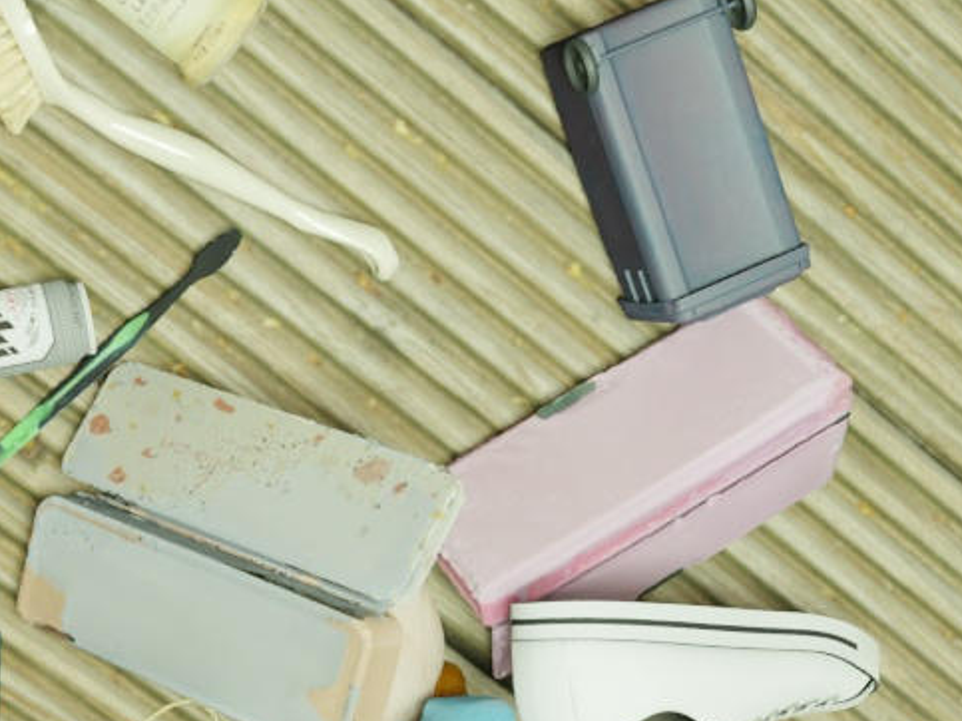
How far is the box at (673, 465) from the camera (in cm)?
100.7
